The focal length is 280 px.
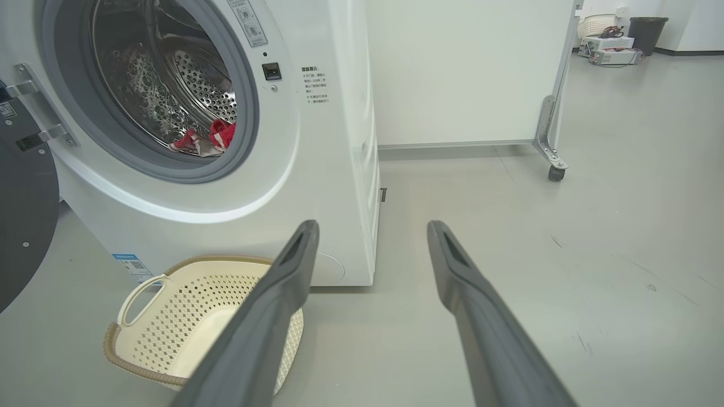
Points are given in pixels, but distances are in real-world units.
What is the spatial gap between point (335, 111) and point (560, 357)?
1.767ft

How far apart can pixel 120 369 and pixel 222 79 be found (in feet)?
2.22

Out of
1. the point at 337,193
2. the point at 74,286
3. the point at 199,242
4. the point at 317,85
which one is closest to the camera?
the point at 317,85

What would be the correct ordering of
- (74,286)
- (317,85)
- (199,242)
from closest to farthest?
(317,85) → (199,242) → (74,286)

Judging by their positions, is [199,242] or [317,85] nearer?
[317,85]

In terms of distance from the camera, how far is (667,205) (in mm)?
725

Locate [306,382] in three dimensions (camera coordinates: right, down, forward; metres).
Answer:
(-0.091, 0.304, 0.466)

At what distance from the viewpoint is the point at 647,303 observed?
514 millimetres

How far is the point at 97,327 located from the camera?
0.60m

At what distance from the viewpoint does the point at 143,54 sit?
620mm

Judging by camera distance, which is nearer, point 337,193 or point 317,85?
point 317,85

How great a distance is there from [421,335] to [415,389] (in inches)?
3.71

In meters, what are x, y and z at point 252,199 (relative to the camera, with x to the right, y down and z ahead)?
(-0.187, -0.006, 0.484)

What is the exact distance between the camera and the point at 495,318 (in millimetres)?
65

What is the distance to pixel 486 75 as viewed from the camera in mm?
850

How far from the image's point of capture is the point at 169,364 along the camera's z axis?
0.49 meters

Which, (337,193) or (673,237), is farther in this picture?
(673,237)

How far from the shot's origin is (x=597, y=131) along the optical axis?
1116 mm

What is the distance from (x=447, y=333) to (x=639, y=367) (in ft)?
1.01

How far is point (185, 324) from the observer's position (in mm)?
542

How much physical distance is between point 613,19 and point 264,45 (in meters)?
3.16

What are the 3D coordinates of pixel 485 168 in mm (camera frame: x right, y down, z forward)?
(439, -121, 979)

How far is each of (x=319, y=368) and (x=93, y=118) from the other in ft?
1.82
